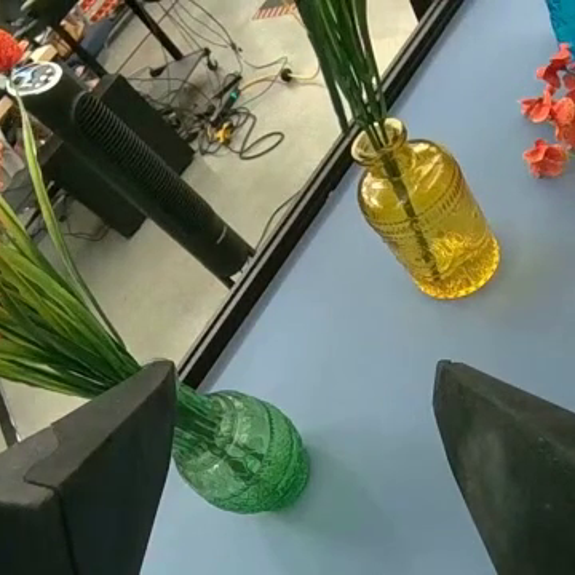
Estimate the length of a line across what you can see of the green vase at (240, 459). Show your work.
Physical span ≈ 7.0 cm
Endpoints: (235, 511), (247, 395)
Span in the image = √((247 − 235)² + (511 − 395)²) = 117 px
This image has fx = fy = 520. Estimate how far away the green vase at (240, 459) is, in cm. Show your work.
Distance = focal length × physical span / span in the image = 520 × 7.0 / 117 = 31.1 cm
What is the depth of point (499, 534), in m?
0.083
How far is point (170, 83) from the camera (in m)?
3.299
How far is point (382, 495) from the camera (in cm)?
31.3
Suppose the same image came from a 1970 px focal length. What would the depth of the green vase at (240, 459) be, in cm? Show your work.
Distance = focal length × physical span / span in the image = 1970 × 7.0 / 117 = 117.9 cm
